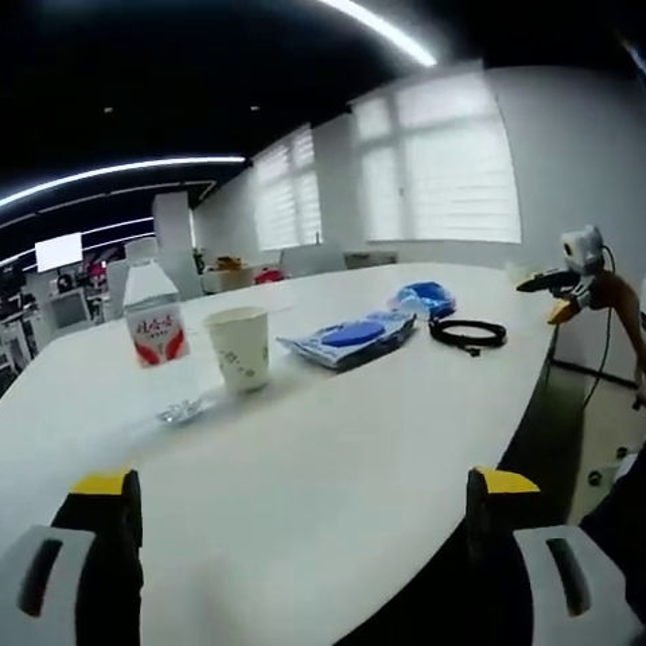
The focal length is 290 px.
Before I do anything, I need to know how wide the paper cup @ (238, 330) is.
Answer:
about 5.4 cm
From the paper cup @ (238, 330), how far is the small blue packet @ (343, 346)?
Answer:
about 15.5 cm
